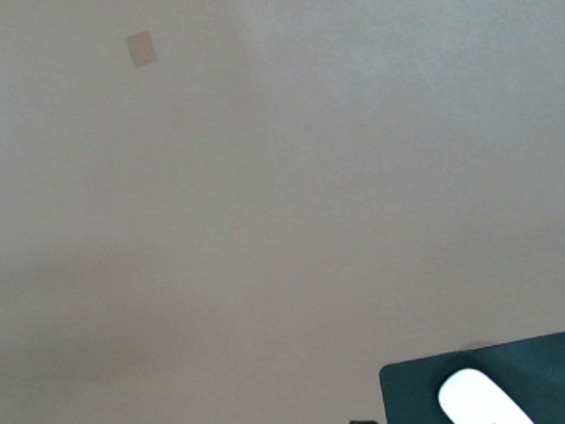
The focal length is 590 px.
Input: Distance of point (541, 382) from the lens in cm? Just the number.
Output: 63.1
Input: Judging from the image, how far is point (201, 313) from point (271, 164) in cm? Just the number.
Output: 16.4
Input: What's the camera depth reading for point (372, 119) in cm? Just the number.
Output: 57.8
